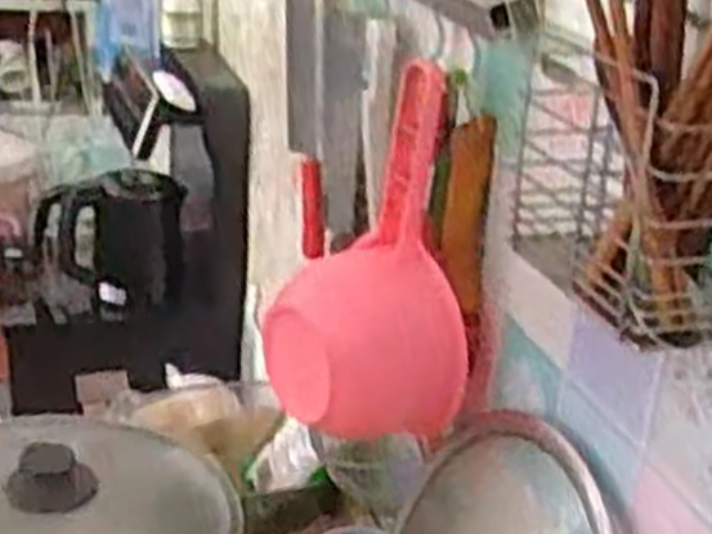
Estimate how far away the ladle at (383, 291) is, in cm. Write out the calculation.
Endpoints: (404, 70), (438, 437)
Real size ≈ 25.6 cm
Apparent size = sqrt((438 - 404)^2 + (437 - 70)^2) = 369 px
Focal length ≈ 1160 px
Distance = focal length * real size / apparent size = 1160 * 25.6 / 369 = 80.5 cm
